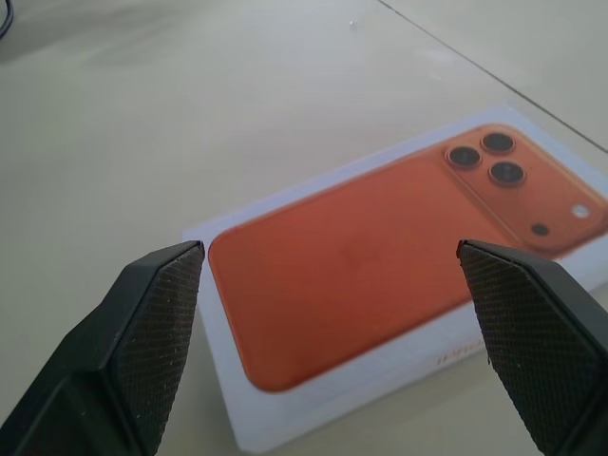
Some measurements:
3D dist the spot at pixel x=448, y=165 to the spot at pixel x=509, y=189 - 3.0 centimeters
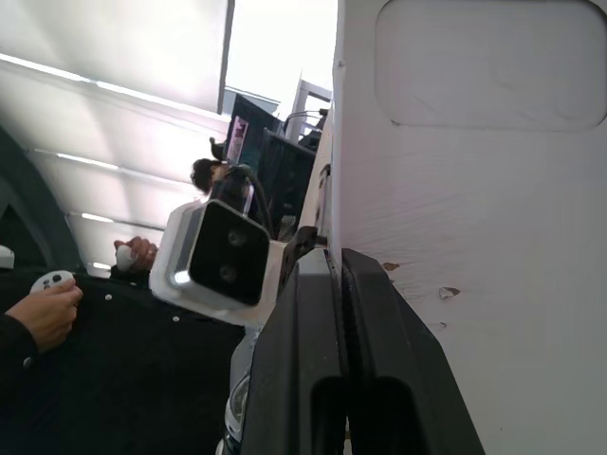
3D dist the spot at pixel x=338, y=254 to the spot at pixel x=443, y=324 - 4.1 centimeters
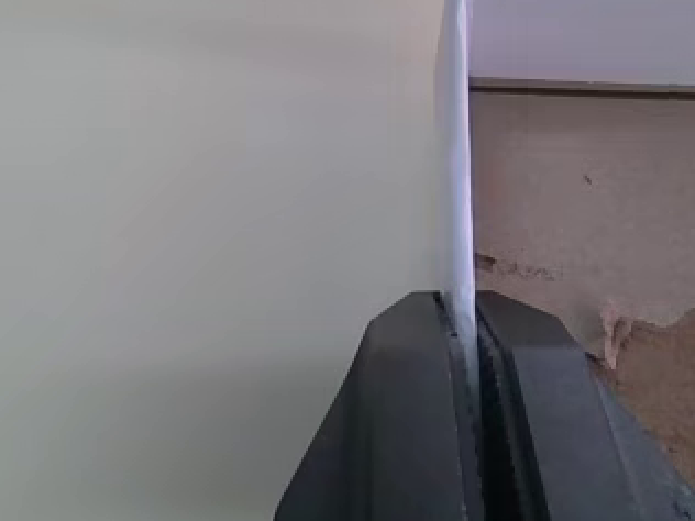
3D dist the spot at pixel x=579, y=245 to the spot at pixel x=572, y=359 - 4.3 centimeters
